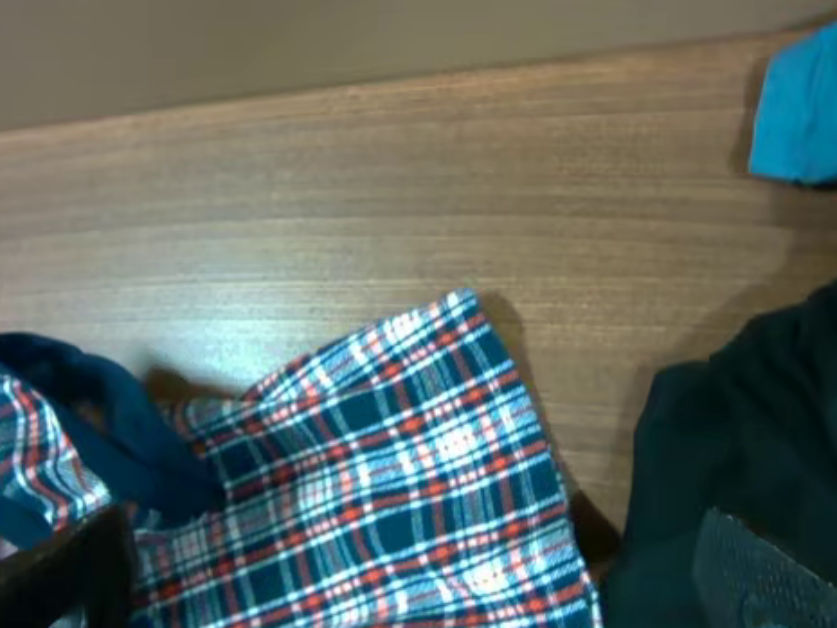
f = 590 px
> How much more must the gripper move forward for its fingers to be level with the plaid located at (386, 540)?
A: 785 millimeters
B: 358 millimeters
C: 163 millimeters
D: 75 millimeters
C: 163 millimeters
> Determine whether the black garment located at (828, 432) is within 90 millimeters of the end-effector fingertips.
A: No
B: Yes
A: No
> How far left/right must the TCP travel to sit in line with the plaid located at (386, 540)?
A: 24 millimeters left
B: 24 millimeters right
A: 24 millimeters left
